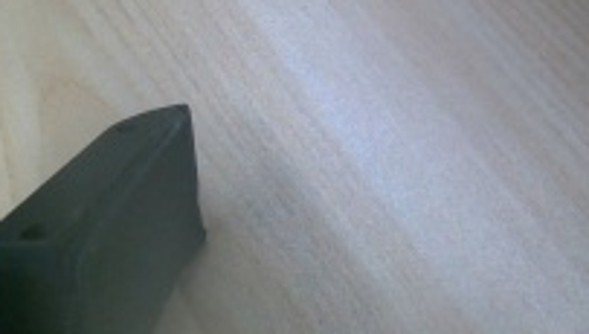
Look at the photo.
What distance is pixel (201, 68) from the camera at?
About 12.0 centimetres.

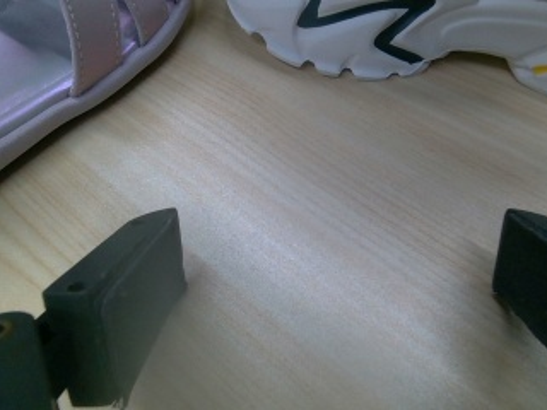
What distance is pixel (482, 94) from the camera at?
About 12.6 centimetres.

